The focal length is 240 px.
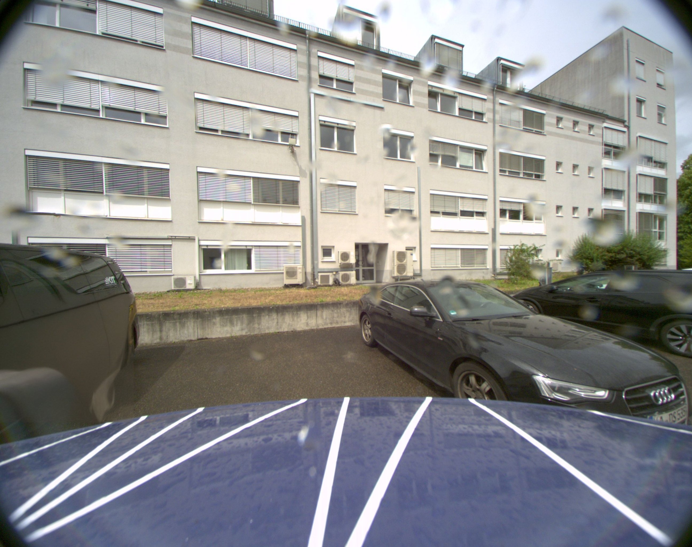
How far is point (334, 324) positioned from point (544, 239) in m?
17.6

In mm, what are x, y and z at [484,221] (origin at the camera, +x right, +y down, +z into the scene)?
(8488, -3376, 15065)

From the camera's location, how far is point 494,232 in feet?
49.4

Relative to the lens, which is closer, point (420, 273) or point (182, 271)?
point (182, 271)

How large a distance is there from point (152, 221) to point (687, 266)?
34.7 meters

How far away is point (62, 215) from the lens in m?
8.91

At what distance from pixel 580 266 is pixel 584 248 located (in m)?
0.96

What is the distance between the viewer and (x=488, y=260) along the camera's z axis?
15.1 metres

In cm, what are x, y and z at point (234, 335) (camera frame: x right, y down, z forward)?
(-260, 136, 561)

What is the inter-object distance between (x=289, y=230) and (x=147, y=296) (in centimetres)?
619

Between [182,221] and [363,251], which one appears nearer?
[182,221]

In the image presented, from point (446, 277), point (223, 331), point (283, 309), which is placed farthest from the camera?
point (446, 277)

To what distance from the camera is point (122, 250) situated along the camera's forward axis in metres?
9.40

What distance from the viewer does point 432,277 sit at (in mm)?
13803

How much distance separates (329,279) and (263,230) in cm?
374

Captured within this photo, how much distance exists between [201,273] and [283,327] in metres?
6.40

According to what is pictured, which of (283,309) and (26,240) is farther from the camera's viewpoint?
(26,240)

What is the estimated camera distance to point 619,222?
1955 cm

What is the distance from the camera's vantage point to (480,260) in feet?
49.0

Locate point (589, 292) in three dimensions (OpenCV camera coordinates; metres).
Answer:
(6.45, 0.43, 6.46)

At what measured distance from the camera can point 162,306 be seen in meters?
7.17

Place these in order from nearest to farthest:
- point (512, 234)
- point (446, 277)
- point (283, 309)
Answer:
1. point (283, 309)
2. point (446, 277)
3. point (512, 234)

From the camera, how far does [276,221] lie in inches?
441
